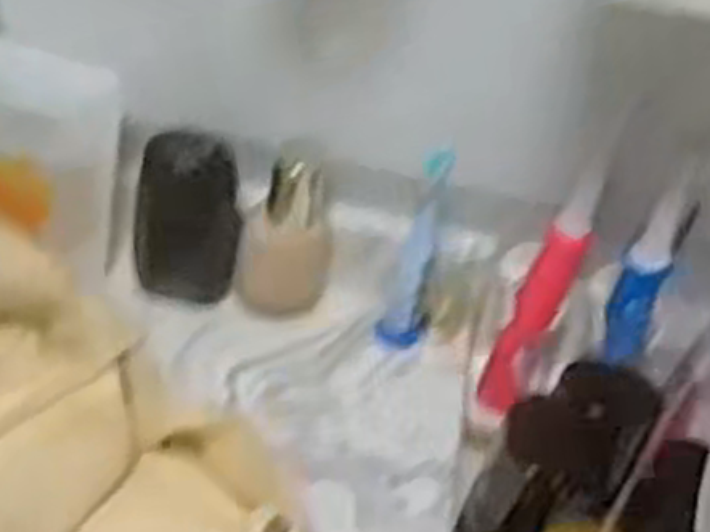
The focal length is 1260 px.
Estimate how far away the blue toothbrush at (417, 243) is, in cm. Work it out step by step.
Edges: (452, 152), (392, 349)
True span parallel to the image plane: about 10.4 cm
Span in pixels = sqrt((452 - 392)^2 + (349 - 152)^2) = 206 px
Distance from the camera = focal length * true span / span in pixels = 1260 * 10.4 / 206 = 63.6 cm
